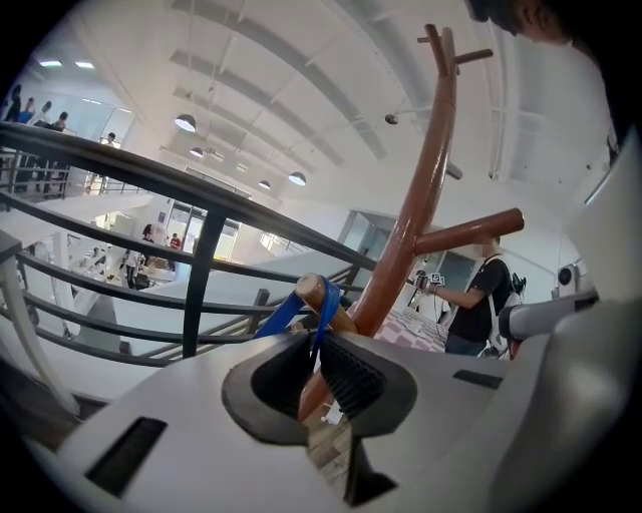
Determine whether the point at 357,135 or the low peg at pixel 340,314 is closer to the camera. The low peg at pixel 340,314
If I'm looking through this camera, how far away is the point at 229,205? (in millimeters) 391 mm
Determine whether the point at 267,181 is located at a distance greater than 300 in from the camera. No
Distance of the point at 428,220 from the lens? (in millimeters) 117 mm
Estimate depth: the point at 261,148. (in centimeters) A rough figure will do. 430 cm
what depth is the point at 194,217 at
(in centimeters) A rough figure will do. 445 cm
